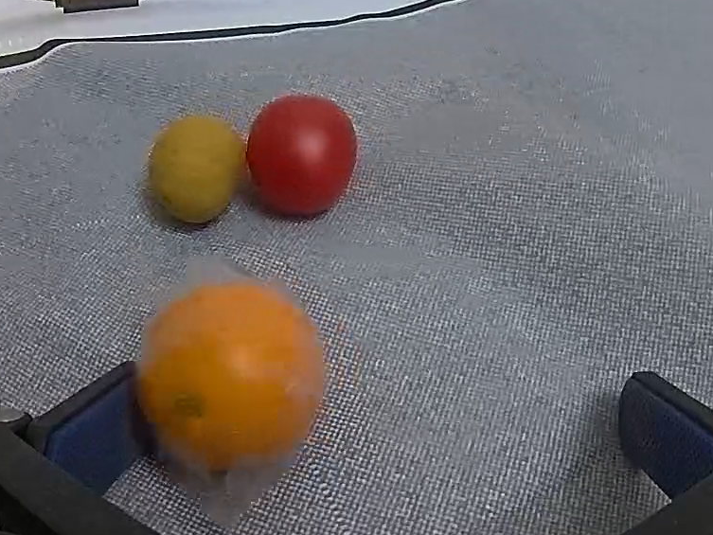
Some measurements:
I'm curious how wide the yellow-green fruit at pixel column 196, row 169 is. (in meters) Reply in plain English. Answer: Width-wise, the yellow-green fruit at pixel column 196, row 169 comes in at 0.026 m.
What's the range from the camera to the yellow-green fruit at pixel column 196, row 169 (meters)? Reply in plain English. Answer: The yellow-green fruit at pixel column 196, row 169 has a depth from the camera of 0.174 m.
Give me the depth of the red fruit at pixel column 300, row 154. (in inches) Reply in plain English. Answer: The red fruit at pixel column 300, row 154 appears at a camera distance of 6.9 in.
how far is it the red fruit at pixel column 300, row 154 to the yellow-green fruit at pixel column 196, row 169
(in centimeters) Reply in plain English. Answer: The direct distance between the red fruit at pixel column 300, row 154 and the yellow-green fruit at pixel column 196, row 169 works out to 2.7 cm.
